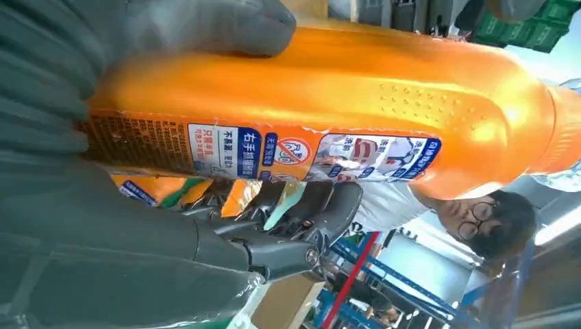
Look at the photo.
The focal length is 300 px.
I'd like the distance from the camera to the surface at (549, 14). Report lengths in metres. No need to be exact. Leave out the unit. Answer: 2.48
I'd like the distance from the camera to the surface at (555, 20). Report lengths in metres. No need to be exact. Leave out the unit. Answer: 2.48
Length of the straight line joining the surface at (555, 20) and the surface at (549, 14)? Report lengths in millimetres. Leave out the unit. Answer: 69
